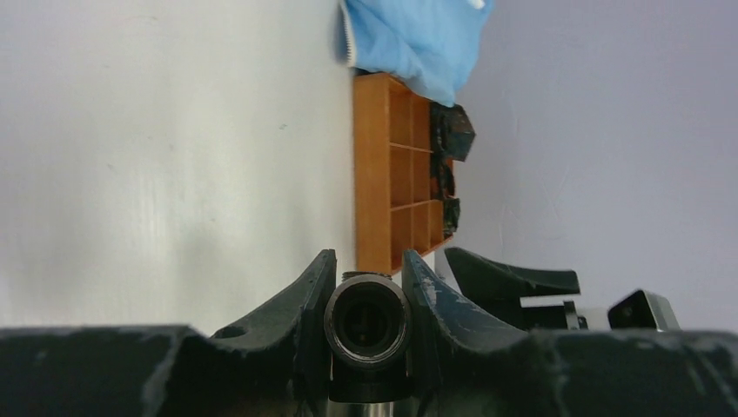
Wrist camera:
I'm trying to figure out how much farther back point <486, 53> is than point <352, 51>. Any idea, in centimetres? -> around 40.1 cm
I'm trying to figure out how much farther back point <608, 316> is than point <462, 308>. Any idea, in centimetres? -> around 23.5 cm
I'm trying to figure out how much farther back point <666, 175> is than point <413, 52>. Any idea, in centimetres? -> around 26.2 cm
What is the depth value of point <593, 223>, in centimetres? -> around 77.8 cm
